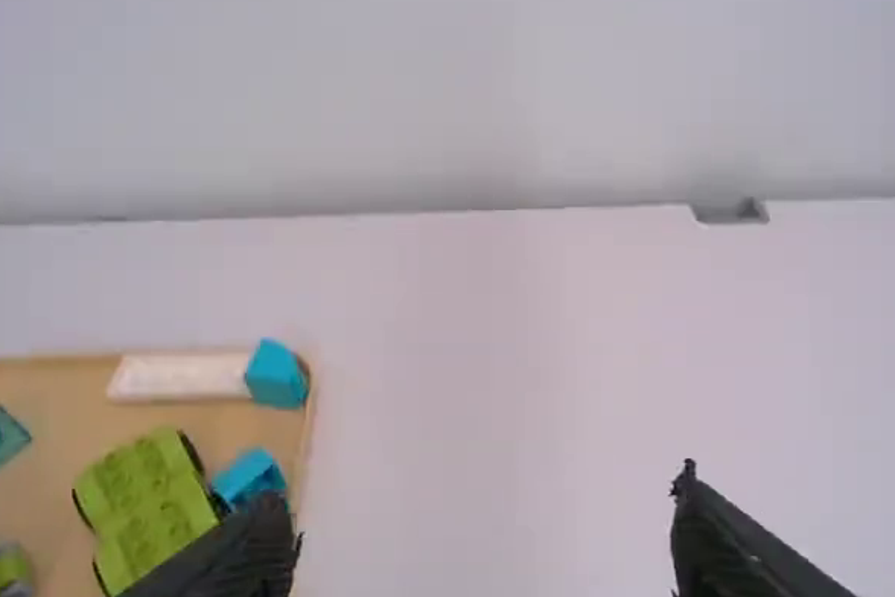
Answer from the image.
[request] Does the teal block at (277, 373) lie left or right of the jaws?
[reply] Left.
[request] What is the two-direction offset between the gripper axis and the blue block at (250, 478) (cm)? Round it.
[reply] The sideways and vertical offset from the gripper's axis to the blue block at (250, 478) is 13 centimeters left and 16 centimeters down.
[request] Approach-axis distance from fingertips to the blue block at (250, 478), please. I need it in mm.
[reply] Roughly 175 millimeters.
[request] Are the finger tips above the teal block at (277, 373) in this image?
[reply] No.
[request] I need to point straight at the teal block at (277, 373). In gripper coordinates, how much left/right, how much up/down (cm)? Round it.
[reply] The sideways and vertical offset from the gripper's axis to the teal block at (277, 373) is 13 centimeters left and 13 centimeters down.
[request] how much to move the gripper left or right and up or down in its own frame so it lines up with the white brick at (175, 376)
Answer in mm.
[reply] Move the gripper 201 millimeters left and 144 millimeters down.
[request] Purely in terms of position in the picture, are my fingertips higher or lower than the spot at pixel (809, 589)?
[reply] In the picture, the fingertips appear higher than the spot at pixel (809, 589).
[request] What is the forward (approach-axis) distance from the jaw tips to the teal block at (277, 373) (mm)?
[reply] About 242 millimeters along the axis.
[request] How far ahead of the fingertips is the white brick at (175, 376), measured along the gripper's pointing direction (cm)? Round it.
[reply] I'd say 26 centimeters.
